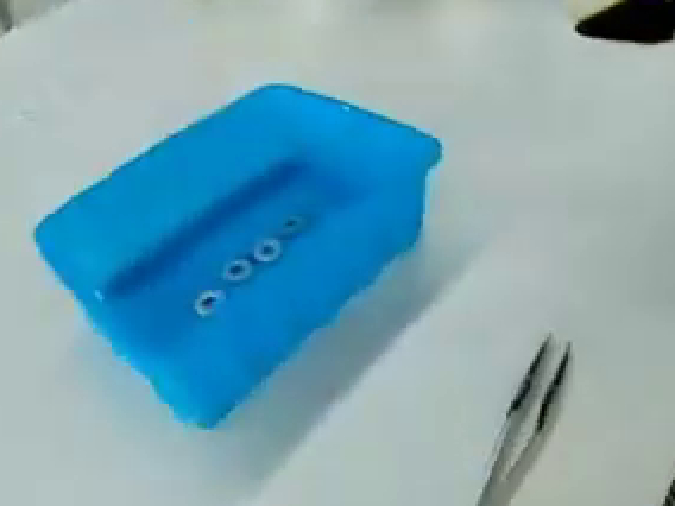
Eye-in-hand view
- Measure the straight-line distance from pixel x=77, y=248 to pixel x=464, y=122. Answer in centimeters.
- About 27.4 centimeters.
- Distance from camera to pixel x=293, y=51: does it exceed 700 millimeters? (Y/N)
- N
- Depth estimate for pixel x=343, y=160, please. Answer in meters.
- Looks like 0.283 meters.
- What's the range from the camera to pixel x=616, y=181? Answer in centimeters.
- Looks like 30.0 centimeters.
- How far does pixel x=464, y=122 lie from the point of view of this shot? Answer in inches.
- Approximately 14.0 inches.
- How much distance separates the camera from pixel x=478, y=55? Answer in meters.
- Its depth is about 0.451 meters.
